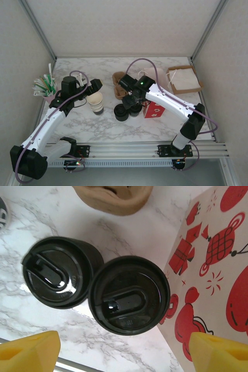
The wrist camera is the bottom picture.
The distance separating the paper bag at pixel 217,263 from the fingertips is 113 millimeters.
